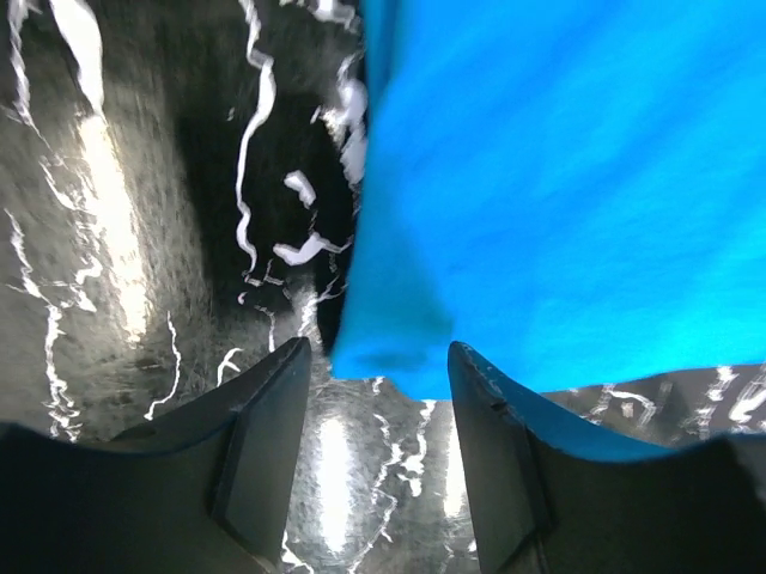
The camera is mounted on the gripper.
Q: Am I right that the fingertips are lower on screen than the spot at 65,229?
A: Yep.
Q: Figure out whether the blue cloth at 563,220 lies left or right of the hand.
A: Right.
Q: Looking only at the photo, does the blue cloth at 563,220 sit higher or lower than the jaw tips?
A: Higher.
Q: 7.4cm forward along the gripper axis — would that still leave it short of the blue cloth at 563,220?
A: Nope.
